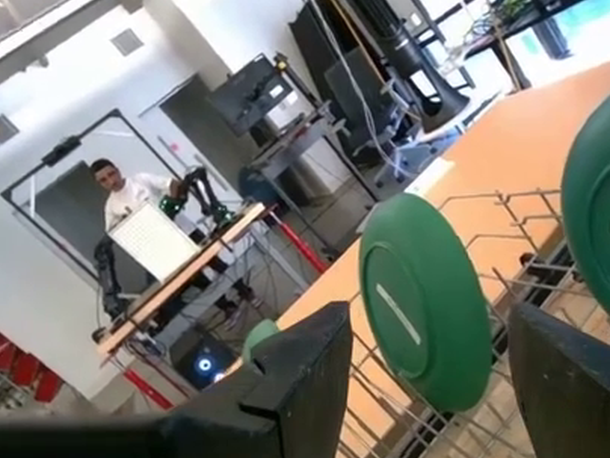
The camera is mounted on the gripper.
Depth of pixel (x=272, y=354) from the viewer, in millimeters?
Maybe 80 millimeters.
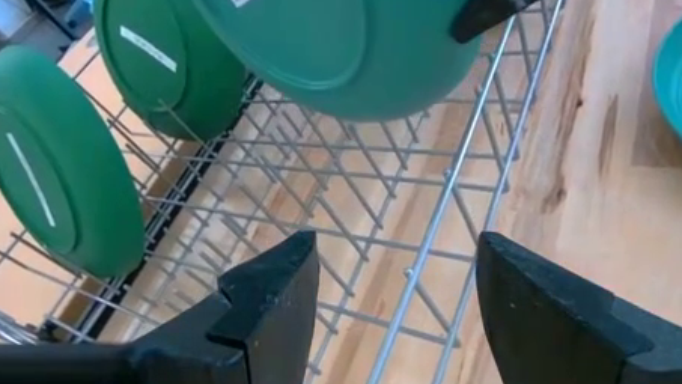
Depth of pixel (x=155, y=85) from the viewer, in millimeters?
Maybe 563 millimeters.
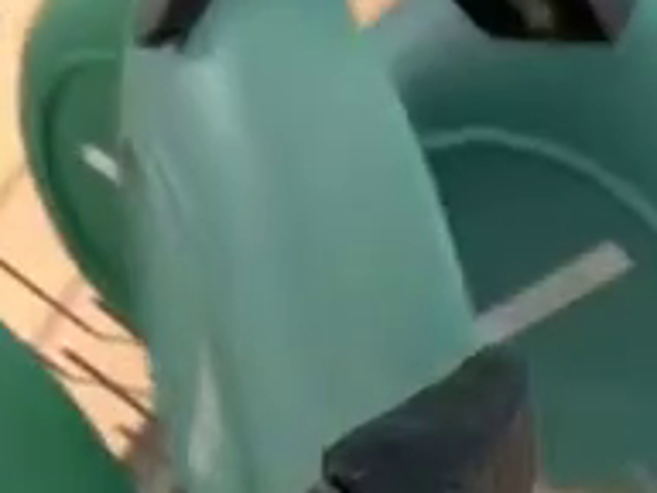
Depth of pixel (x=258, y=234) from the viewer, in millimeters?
Maybe 225 millimeters.
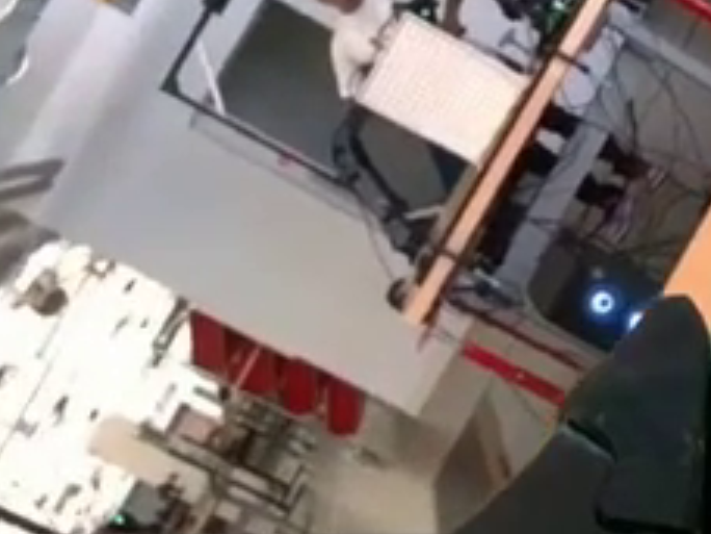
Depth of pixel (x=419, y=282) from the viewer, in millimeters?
Maybe 3109 millimeters.
